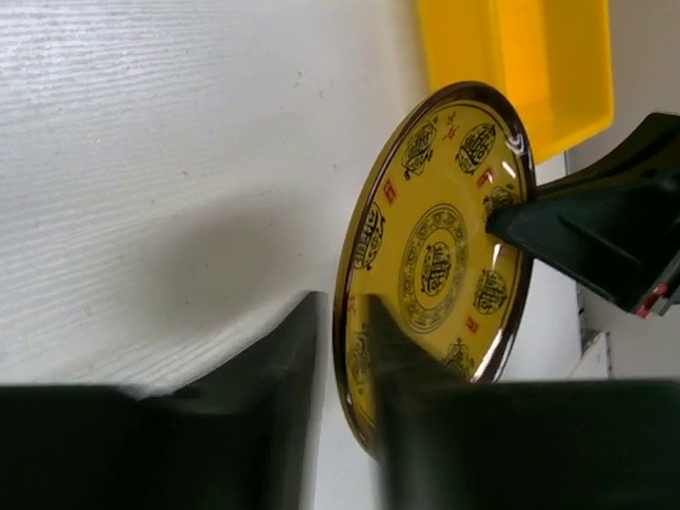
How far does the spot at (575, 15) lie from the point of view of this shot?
approximately 46.6 centimetres
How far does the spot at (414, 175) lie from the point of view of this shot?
approximately 17.3 centimetres
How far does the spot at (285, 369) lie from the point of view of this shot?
approximately 8.7 centimetres
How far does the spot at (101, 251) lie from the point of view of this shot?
approximately 20.9 centimetres
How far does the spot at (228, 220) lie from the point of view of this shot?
approximately 25.0 centimetres
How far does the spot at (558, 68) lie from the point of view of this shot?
approximately 48.5 centimetres
